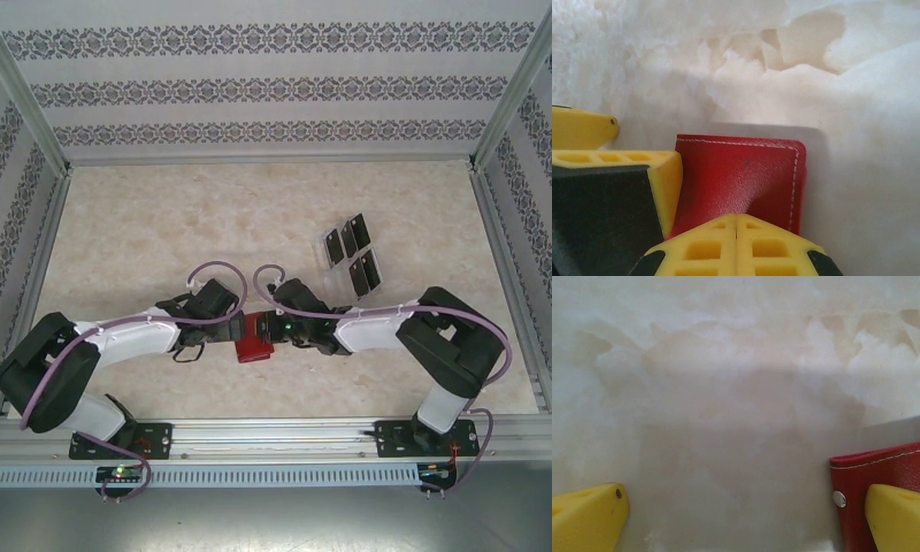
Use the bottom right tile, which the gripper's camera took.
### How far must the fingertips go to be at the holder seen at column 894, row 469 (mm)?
Around 60 millimetres, I'd say.

